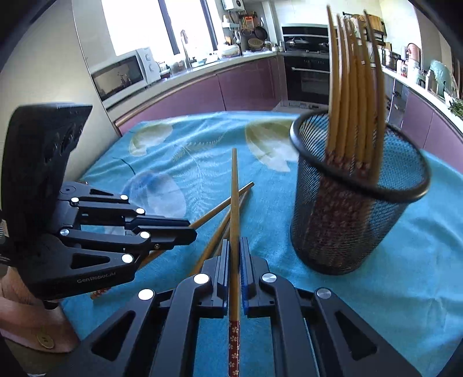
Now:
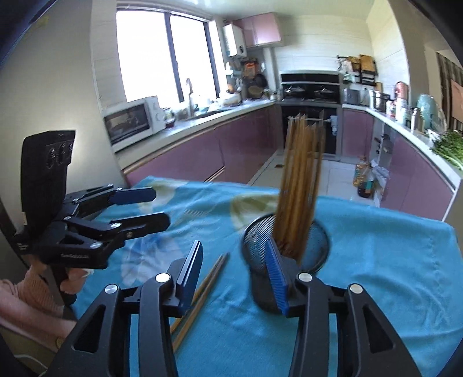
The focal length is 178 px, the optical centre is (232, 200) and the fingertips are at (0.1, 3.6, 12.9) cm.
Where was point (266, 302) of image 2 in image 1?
[315, 258]
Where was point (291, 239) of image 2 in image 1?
[357, 155]
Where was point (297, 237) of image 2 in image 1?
[365, 153]
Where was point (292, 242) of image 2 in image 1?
[361, 157]
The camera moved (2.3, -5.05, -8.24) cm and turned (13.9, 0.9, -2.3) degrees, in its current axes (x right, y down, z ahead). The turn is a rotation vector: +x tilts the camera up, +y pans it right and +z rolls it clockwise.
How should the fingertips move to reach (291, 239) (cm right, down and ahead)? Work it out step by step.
Same point in image 1: (357, 155)
Lens distortion: too large to triangulate
Estimated depth: about 17.7 cm
Right of the camera: about 6.2 cm
Down from the camera: about 4.1 cm
Offset = (right, down, depth) - fingertips = (6.2, 4.1, 17.7) - (0.1, 3.6, 12.9) = (6.1, 0.5, 4.8) cm
Between the fingers? no
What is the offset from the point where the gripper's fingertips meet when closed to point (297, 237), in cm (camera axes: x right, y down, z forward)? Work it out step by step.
Same point in image 1: (365, 153)
Lens distortion: too large to triangulate
Estimated depth: about 17.6 cm
Right of the camera: about 6.8 cm
Down from the camera: about 3.9 cm
Offset = (right, down, depth) - fingertips = (6.8, 3.9, 17.6) - (0.1, 3.6, 12.9) = (6.7, 0.3, 4.7) cm
Between the fingers? no
